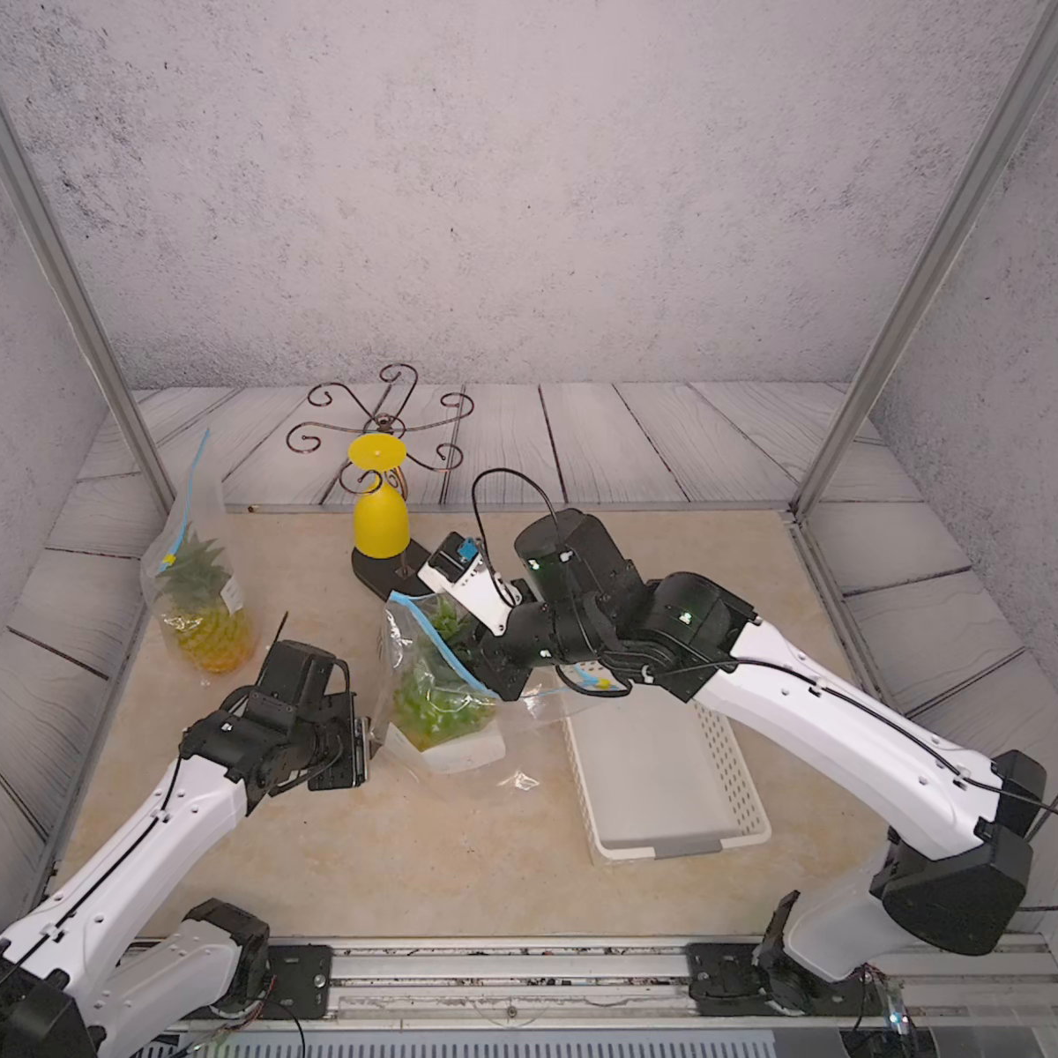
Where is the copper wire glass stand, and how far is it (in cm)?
(387, 567), 111.8 cm
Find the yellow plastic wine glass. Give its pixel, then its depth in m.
(381, 514), 0.897 m
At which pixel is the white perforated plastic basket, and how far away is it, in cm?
(652, 779), 87.8 cm
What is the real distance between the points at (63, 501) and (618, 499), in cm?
92.9
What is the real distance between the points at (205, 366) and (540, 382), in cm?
53.3
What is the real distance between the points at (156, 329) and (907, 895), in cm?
109.3
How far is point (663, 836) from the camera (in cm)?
83.3
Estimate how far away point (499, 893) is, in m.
0.813
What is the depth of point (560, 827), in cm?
86.2
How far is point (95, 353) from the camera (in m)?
0.996
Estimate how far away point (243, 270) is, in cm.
93.7
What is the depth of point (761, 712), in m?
0.453
